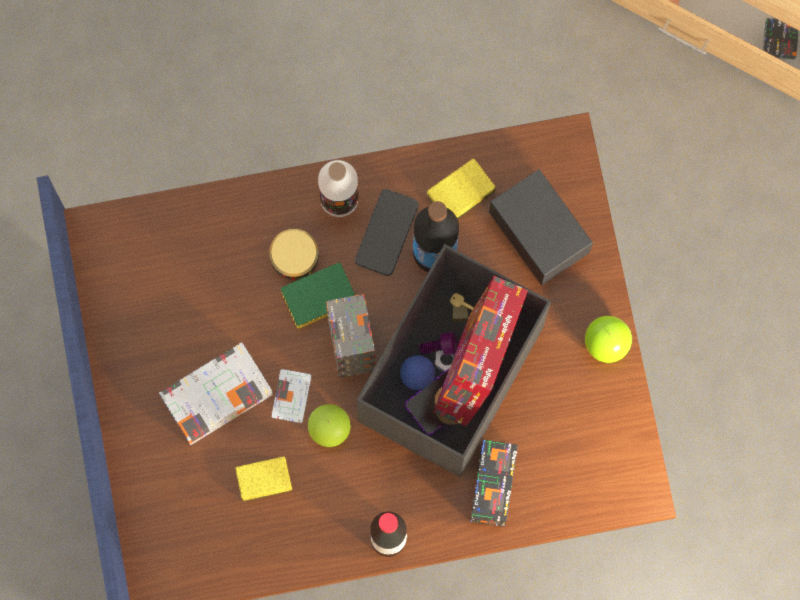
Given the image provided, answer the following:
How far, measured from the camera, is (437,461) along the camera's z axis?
4325 mm

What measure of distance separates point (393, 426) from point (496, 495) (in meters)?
0.220

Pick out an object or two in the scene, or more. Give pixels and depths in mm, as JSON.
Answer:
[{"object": "sponge", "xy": [263, 478], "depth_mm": 4327}]

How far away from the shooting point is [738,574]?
523.7cm

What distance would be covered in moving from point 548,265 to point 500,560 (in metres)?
1.068

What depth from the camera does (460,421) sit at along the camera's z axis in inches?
166.70

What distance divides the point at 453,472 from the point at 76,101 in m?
1.531

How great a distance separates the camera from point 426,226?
4219mm

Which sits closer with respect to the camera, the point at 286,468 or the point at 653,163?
the point at 286,468

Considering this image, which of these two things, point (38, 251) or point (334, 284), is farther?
point (38, 251)

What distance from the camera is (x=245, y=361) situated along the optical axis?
14.242 ft

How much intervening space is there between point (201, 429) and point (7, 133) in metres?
1.351

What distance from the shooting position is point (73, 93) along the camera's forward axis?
5450 mm

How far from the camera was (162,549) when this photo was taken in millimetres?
4333

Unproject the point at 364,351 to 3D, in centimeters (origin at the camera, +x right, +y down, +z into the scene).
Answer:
(-5.9, 8.5, 422.1)

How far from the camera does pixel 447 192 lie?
4.440 m

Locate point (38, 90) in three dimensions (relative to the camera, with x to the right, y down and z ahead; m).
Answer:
(-0.774, -0.449, 5.451)
